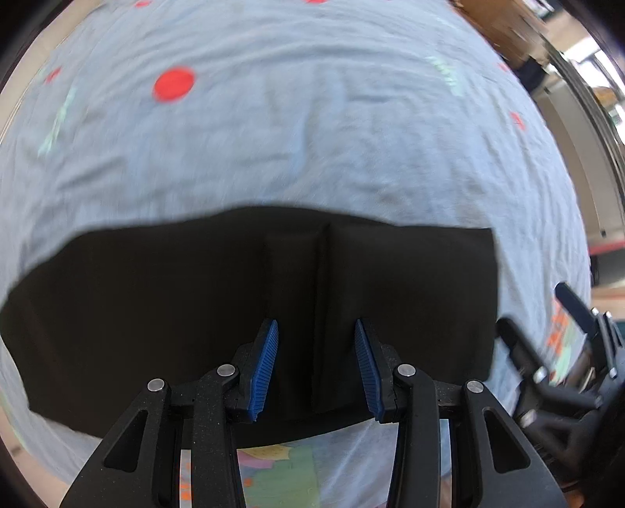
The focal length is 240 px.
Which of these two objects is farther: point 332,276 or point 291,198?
point 291,198

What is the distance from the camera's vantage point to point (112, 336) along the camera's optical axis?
0.379ft

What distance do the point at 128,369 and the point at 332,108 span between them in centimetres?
27.0

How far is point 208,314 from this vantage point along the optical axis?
4.87 inches

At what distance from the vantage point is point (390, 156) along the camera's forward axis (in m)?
0.190

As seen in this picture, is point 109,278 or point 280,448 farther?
point 280,448

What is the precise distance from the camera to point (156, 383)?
0.061m

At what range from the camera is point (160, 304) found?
0.390ft

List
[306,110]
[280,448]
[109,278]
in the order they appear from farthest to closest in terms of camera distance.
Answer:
1. [306,110]
2. [280,448]
3. [109,278]

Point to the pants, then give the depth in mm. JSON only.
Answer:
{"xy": [176, 313], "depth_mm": 121}

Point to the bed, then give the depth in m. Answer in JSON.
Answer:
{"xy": [313, 137], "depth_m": 0.182}

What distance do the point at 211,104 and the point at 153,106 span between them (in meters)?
0.067

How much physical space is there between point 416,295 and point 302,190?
0.110 m

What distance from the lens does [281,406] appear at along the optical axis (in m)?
0.121

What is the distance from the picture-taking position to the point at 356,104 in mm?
193

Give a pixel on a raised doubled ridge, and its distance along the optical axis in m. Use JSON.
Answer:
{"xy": [297, 313], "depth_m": 0.121}

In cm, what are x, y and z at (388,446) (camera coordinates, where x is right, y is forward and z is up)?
(7.2, 17.0, -17.4)

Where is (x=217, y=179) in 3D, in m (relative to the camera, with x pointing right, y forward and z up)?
(-0.073, 0.167, 0.064)

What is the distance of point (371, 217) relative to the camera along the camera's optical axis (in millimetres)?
179
